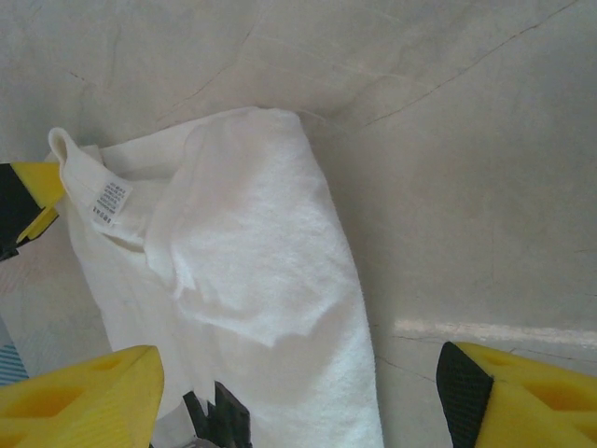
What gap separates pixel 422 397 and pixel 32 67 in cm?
36.1

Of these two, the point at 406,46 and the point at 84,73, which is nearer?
the point at 406,46

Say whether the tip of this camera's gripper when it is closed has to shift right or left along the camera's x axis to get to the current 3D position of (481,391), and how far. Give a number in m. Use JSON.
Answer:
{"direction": "right", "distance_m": 0.036}

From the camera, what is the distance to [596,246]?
117 mm

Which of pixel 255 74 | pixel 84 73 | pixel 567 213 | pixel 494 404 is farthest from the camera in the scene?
pixel 84 73

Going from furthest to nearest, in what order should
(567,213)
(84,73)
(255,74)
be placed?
1. (84,73)
2. (255,74)
3. (567,213)

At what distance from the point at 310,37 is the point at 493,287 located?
123 mm

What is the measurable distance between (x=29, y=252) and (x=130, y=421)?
452mm

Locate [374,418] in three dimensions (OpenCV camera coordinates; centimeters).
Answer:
(3.9, 9.3, 17.5)

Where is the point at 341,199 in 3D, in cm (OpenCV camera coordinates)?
(2.1, -1.2, 16.5)

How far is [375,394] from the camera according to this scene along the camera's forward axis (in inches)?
6.82

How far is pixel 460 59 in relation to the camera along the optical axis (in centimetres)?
12.2

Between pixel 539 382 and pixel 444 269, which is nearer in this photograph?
pixel 539 382

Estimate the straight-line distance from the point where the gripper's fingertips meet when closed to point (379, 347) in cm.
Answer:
9.7

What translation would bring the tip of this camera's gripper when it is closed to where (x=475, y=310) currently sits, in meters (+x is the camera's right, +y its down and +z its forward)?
(0.071, -0.001, 0.053)

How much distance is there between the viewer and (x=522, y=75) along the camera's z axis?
4.48 inches

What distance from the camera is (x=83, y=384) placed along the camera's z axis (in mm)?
72

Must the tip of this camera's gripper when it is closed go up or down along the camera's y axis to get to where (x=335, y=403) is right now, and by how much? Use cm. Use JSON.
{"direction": "down", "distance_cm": 4.8}

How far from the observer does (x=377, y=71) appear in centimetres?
13.9

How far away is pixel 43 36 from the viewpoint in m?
0.268

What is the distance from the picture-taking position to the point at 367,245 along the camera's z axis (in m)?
0.165

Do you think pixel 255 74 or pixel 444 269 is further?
pixel 255 74

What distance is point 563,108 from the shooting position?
0.363 ft

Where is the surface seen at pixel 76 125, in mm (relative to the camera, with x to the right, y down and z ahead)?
(-167, -77, 279)

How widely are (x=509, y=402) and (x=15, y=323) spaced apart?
713mm

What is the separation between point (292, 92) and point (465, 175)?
0.081m

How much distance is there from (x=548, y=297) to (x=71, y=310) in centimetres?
44.7
